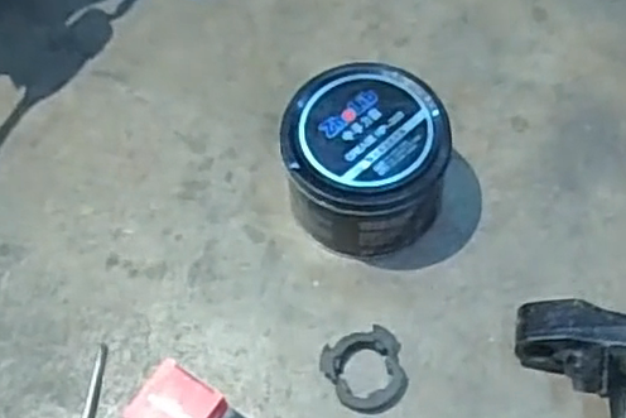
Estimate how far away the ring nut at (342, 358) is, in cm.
61.2
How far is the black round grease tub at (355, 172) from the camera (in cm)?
64.8
